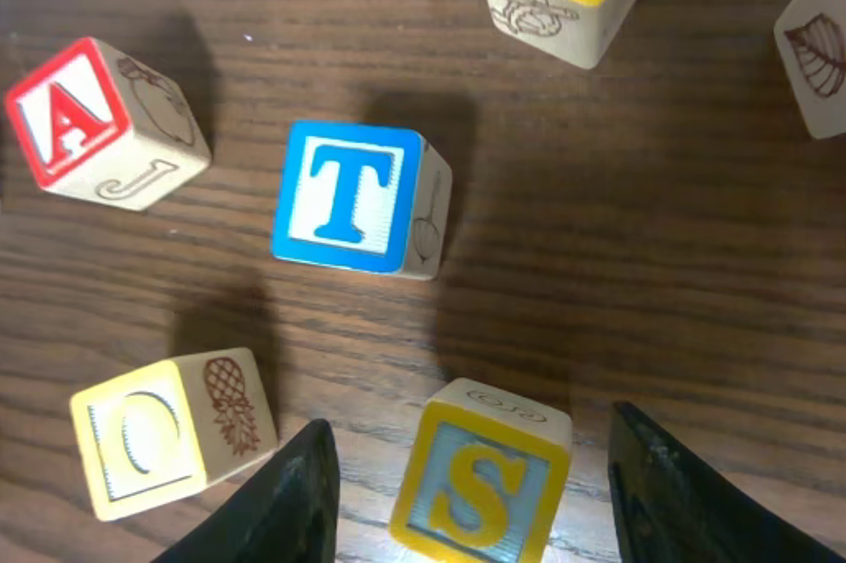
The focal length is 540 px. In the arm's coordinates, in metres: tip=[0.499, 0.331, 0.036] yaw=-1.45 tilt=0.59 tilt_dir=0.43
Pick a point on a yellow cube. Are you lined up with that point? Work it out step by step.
Yellow cube: at (173, 424)
Where the gripper would land: (465, 451)
Offset right in the image ≈ -0.065 m
Offset up in the image ≈ 0.002 m
Image right, in the arm's axes = (cos(yaw), sin(yaw)) = (cos(-1.45), sin(-1.45)) = (0.121, -0.993)
Image up, in the arm's axes = (-sin(yaw), cos(yaw)) = (0.993, 0.121)
Move = offset right × image right + offset up × image up = -0.065 × (0.121, -0.993) + 0.002 × (0.993, 0.121) = (-0.006, 0.065) m
New position = tip + move = (0.499, 0.331) + (-0.006, 0.065) = (0.493, 0.396) m
Distance to move = √((-0.006)² + 0.065²) = 0.065 m
Lined up (within 0.02 m)? 0.065 ≥ 0.02, so no
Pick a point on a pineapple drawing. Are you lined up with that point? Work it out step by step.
Pineapple drawing: at (224, 376)
Where the gripper would land: (465, 451)
Offset right in the image ≈ -0.063 m
Offset up in the image ≈ 0.012 m
Image right, in the arm's axes = (cos(yaw), sin(yaw)) = (cos(-1.45), sin(-1.45)) = (0.121, -0.993)
Image up, in the arm's axes = (-sin(yaw), cos(yaw)) = (0.993, 0.121)
Move = offset right × image right + offset up × image up = -0.063 × (0.121, -0.993) + 0.012 × (0.993, 0.121) = (0.004, 0.064) m
New position = tip + move = (0.499, 0.331) + (0.004, 0.064) = (0.503, 0.395) m
Distance to move = √(0.004² + 0.064²) = 0.064 m
Lined up (within 0.02 m)? 0.064 ≥ 0.02, so no
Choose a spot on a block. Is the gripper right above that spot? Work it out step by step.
Block: at (114, 146)
Where the gripper would land: (465, 451)
Offset right in the image ≈ -0.085 m
Offset up in the image ≈ 0.066 m
Image right, in the arm's axes = (cos(yaw), sin(yaw)) = (cos(-1.45), sin(-1.45)) = (0.121, -0.993)
Image up, in the arm's axes = (-sin(yaw), cos(yaw)) = (0.993, 0.121)
Move = offset right × image right + offset up × image up = -0.085 × (0.121, -0.993) + 0.066 × (0.993, 0.121) = (0.055, 0.092) m
New position = tip + move = (0.499, 0.331) + (0.055, 0.092) = (0.554, 0.423) m
Distance to move = √(0.055² + 0.092²) = 0.107 m
Lined up (within 0.02 m)? 0.107 ≥ 0.02, so no
